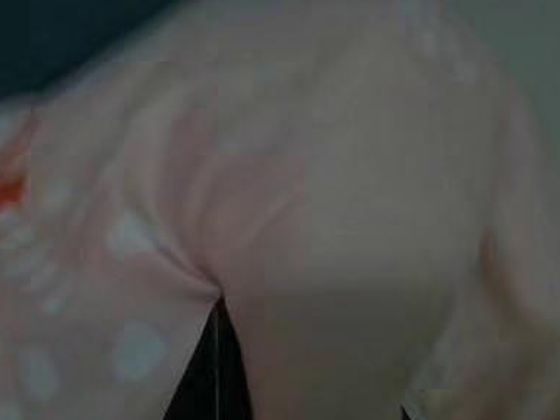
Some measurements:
please estimate depth for pixel column 101, row 354
I need it in centimetres.
10.9
Give the depth of pixel column 357, row 413 relative to the camera. I need it in centimetres.
7.0
quick check: pixel column 335, row 407 or pixel column 129, row 201 closer to cam?
pixel column 335, row 407
How far does pixel column 309, row 351 lie from the point of view of this shot, in centimetres?
8.0
Which is closer to where the photo was taken from, pixel column 262, row 240 or pixel column 303, row 382?
pixel column 303, row 382
